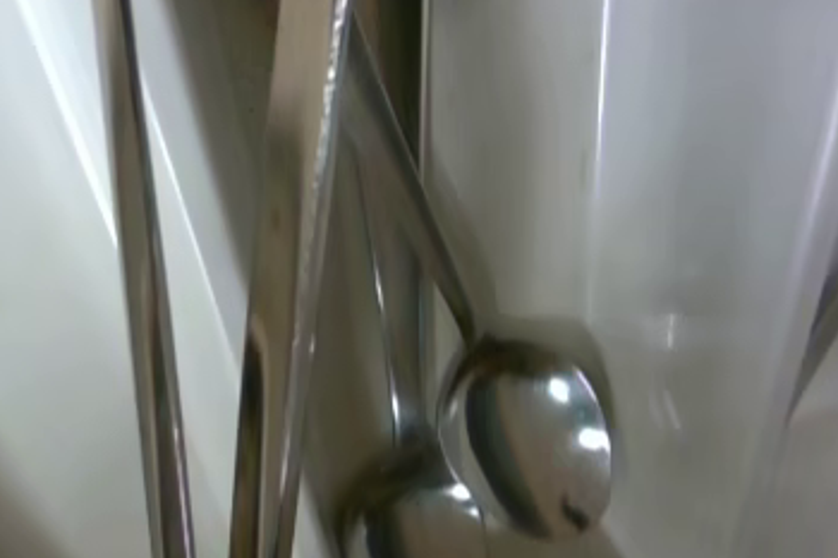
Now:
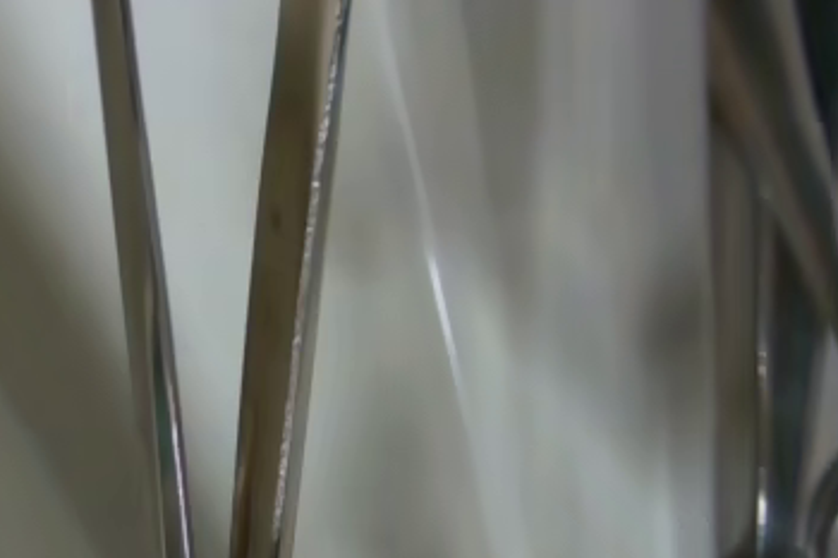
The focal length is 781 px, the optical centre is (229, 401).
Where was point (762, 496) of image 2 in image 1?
[393, 390]
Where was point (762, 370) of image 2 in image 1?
[381, 295]
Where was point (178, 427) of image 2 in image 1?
out of view
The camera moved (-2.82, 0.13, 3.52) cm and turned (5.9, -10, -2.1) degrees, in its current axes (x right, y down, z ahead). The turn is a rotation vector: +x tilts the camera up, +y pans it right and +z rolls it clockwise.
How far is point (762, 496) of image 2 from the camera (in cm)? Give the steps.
Match in image 1: (393, 390)
Lens distortion: small
Without the rotation = (393, 390) rotated by (-5.9, 10, 2.1) degrees = (542, 481)
Parallax in x = 542 - 762 = -220 px
Pixels from centre = 542 - 229 = 313 px
Depth = (focal length × move right - pixels from centre × move ahead) / parallax = (781 × (-2.82) - 313 × 3.52) / (-220) = (-2202.42 - 1101.76) / (-220) = -3304.18 / (-220) = 15.0 cm
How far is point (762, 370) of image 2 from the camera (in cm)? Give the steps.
Match in image 1: (381, 295)
Lens distortion: small
Without the rotation = (381, 295) rotated by (-5.9, 10, 2.1) degrees = (530, 381)
Parallax in x = 530 - 762 = -232 px
Pixels from centre = 530 - 229 = 301 px
Depth = (focal length × move right - pixels from centre × move ahead) / parallax = (781 × (-2.82) - 301 × 3.52) / (-232) = (-2202.42 - 1059.52) / (-232) = -3261.94 / (-232) = 14.1 cm
